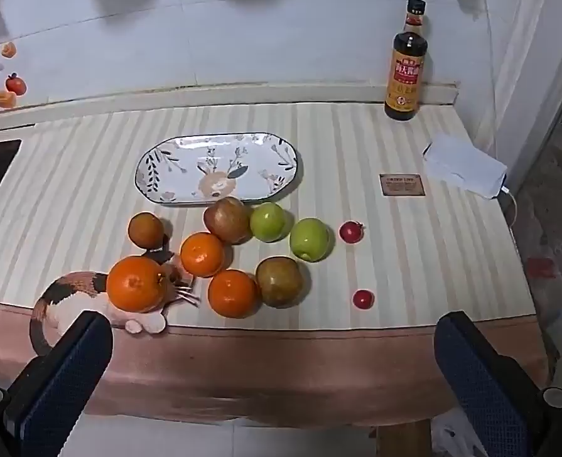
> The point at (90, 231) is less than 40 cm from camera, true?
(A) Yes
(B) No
(B)
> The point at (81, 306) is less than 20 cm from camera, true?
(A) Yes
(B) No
(B)
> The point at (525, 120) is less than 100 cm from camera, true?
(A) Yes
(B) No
(A)
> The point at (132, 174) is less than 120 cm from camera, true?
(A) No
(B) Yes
(B)
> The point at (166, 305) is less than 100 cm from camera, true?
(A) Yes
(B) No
(A)
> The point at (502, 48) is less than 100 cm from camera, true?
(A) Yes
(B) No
(A)
